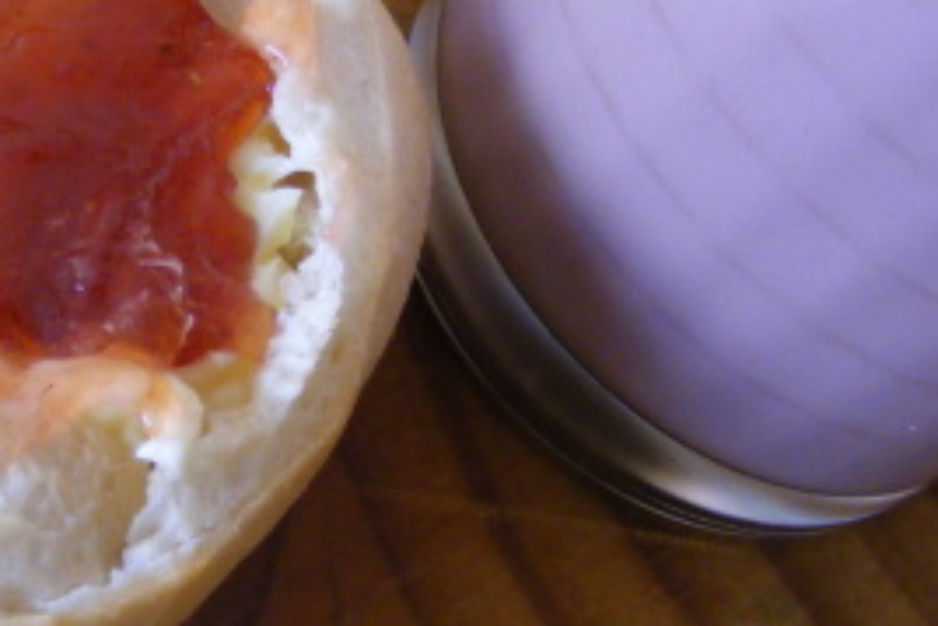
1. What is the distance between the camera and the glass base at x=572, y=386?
0.28 m.
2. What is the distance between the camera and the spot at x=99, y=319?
0.24 m.
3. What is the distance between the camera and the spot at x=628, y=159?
0.26 m.
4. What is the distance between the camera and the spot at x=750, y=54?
0.25 m.
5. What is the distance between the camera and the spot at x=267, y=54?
0.26 m.
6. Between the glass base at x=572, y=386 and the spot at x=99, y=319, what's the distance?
I get 0.06 m.
